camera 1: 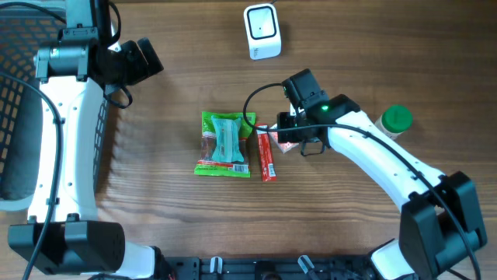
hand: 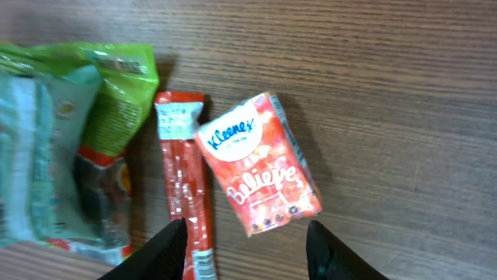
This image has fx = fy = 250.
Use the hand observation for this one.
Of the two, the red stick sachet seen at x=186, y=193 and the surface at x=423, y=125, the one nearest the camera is the surface at x=423, y=125.
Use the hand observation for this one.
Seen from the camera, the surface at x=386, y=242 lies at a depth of 0.164 metres.
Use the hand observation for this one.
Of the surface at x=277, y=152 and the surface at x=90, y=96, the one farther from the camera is the surface at x=90, y=96.
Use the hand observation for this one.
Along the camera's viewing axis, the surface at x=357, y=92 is 0.152 metres out.
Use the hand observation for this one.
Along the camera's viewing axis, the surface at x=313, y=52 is 0.153 metres out.
